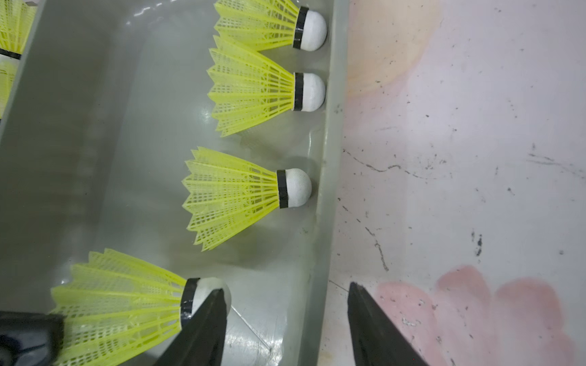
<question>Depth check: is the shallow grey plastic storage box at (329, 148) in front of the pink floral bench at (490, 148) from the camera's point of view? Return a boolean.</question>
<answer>true</answer>
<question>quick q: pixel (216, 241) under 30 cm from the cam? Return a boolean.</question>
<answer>true</answer>
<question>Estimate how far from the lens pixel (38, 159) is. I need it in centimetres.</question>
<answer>18.3</answer>
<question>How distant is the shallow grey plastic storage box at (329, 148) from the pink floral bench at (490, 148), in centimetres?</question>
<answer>12.1</answer>
